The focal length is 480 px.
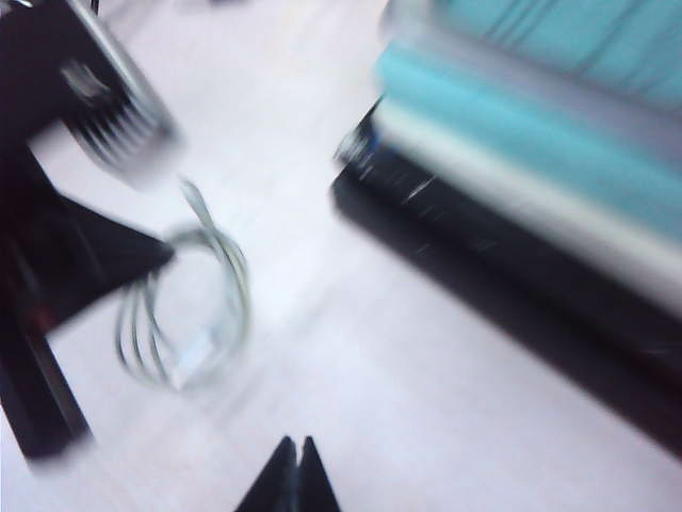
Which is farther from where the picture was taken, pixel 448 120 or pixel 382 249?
pixel 382 249

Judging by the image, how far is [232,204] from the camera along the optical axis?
1.107 feet

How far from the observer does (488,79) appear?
201 mm

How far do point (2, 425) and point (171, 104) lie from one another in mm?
260

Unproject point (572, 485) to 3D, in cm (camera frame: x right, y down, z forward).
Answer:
(10.2, 10.4, 21.9)

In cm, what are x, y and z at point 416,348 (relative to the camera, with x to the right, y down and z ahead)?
(3.7, 5.1, 26.3)

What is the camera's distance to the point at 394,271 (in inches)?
11.24

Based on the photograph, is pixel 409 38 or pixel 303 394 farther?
pixel 303 394

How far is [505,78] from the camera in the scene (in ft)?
0.647

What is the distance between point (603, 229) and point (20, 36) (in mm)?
210

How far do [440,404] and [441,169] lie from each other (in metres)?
0.120

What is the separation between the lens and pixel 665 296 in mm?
193

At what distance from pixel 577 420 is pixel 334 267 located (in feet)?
0.497

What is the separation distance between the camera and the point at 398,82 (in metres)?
0.225

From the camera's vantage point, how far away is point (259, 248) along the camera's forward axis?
0.316m

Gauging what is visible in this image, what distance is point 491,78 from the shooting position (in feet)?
0.657

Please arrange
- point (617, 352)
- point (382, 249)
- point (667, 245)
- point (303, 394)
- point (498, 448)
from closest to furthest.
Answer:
point (667, 245) < point (617, 352) < point (498, 448) < point (303, 394) < point (382, 249)
